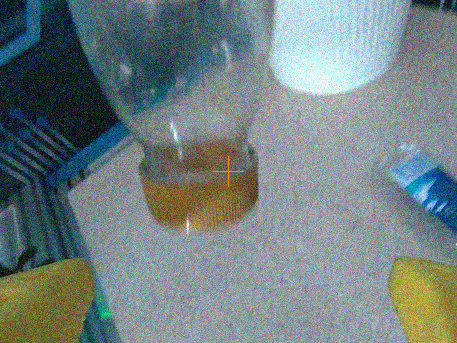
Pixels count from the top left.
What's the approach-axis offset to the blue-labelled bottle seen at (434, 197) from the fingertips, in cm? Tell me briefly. Close to 17.4 centimeters.
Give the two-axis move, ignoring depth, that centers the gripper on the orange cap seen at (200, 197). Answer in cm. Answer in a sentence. Shift it 1.2 centimeters to the left and 2.2 centimeters up.
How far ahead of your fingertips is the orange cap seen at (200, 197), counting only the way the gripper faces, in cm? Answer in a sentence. It's 1.0 centimeters.
